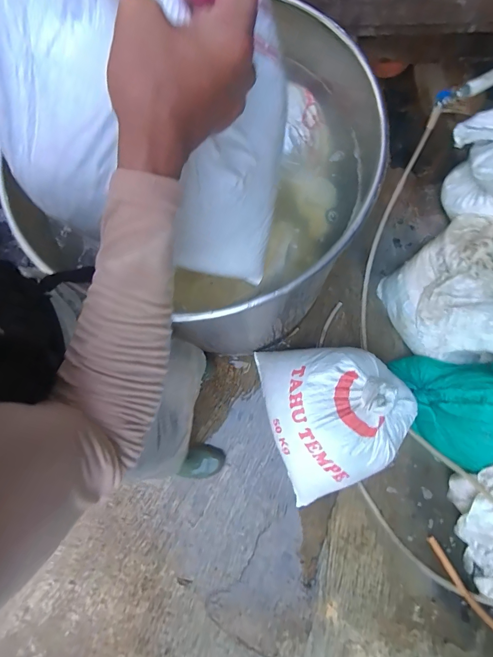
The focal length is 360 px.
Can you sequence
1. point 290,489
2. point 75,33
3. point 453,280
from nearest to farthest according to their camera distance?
point 75,33, point 453,280, point 290,489

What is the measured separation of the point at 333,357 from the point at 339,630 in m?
0.884

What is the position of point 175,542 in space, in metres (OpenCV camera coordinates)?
(-0.242, 0.724, 1.275)

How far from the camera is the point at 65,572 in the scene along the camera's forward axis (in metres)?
1.291

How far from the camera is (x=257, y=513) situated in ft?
4.222

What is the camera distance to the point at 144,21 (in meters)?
0.196

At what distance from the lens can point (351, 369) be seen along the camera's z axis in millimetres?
1156

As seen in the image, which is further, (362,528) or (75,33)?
(362,528)

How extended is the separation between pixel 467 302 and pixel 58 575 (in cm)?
164.3

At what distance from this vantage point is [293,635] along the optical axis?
4.028 feet

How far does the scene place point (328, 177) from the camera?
864 mm

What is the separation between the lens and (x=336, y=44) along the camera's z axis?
0.763 m

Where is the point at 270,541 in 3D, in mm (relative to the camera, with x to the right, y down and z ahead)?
(83, 727, 1276)

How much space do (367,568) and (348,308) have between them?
0.892 m

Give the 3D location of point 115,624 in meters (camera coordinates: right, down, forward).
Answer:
(-0.433, 0.973, 1.258)

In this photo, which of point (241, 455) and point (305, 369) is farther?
point (241, 455)

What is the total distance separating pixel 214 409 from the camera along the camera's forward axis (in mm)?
1356

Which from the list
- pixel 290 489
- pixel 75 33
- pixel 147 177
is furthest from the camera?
pixel 290 489

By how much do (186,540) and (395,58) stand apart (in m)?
1.775

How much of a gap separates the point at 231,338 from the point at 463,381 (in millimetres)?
762

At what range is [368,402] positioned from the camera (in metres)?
1.081

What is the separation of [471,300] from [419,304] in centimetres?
16.0
